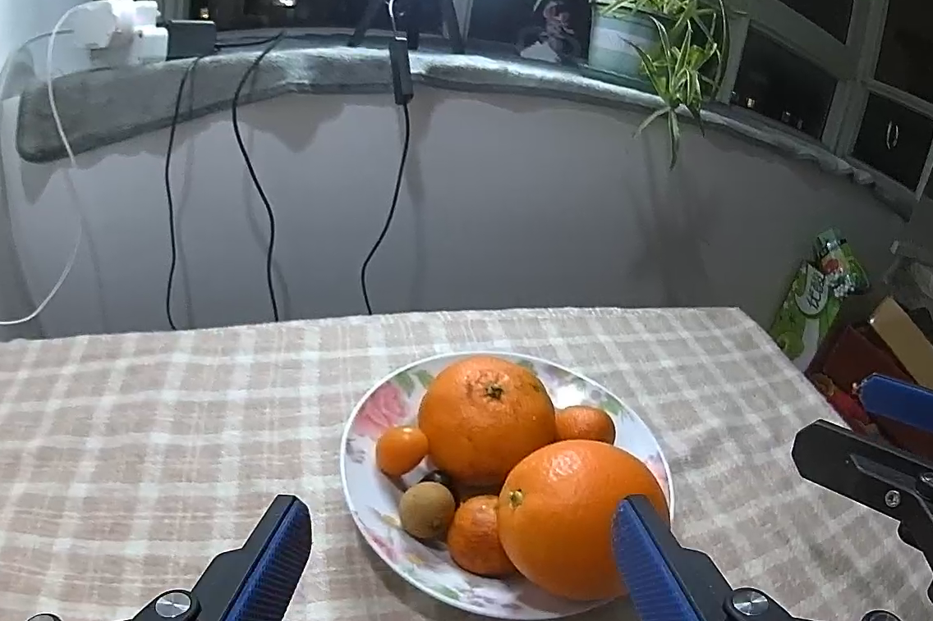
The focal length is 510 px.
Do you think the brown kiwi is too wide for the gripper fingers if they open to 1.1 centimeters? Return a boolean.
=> True
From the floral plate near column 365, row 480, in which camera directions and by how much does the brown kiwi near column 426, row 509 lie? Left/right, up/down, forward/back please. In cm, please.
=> Right: 3.2 centimeters, down: 0.8 centimeters, back: 1.9 centimeters
